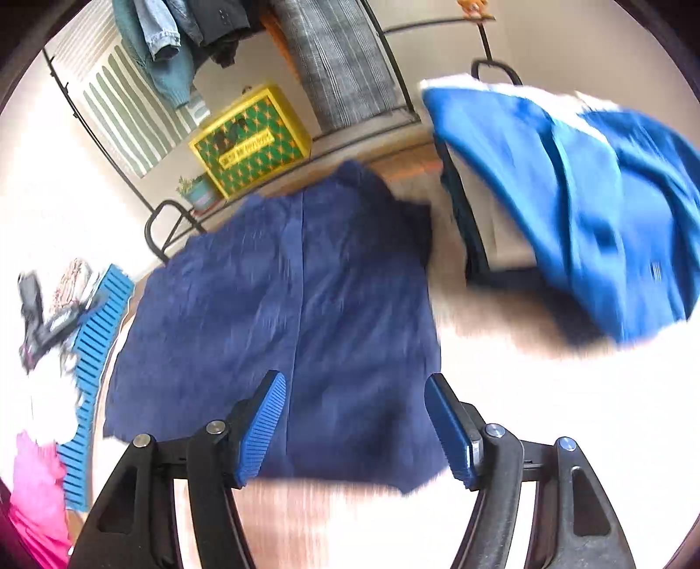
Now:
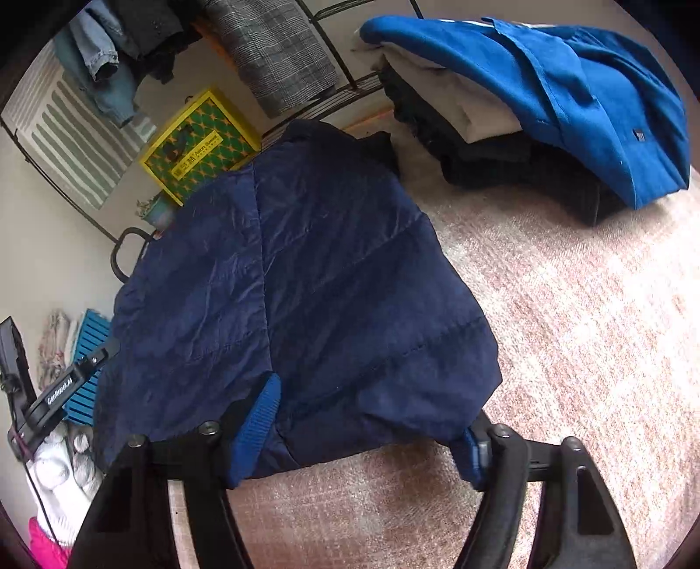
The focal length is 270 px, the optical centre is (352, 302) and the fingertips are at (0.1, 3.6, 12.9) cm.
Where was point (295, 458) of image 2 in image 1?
[297, 468]
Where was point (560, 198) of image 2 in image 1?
[557, 318]
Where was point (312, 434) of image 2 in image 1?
[314, 453]
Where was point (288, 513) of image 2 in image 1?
[283, 507]
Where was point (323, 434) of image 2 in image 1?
[324, 456]
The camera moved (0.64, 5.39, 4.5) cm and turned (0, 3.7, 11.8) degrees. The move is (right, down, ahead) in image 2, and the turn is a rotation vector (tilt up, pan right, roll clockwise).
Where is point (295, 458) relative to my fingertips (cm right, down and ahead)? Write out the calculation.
In image 1: (297, 468)
Lens distortion: too large to triangulate
Depth by eye ≈ 11.6 cm
Right of the camera ≈ -2.8 cm
Down from the camera ≈ 7.7 cm
Offset = (right, down, depth) - fingertips = (-2.8, 7.7, 11.6) - (0.1, 3.6, 12.9) = (-2.9, 4.1, -1.3) cm
Would the fingertips close on that exact spot? no
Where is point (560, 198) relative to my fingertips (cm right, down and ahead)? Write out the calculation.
In image 1: (557, 318)
Lens distortion: too large to triangulate
Depth by eye ≈ 13.8 cm
Right of the camera ≈ 14.7 cm
Down from the camera ≈ -7.4 cm
Offset = (right, down, depth) - fingertips = (14.7, -7.4, 13.8) - (0.1, 3.6, 12.9) = (14.6, -11.0, 0.9) cm
Would the fingertips close on that exact spot? no
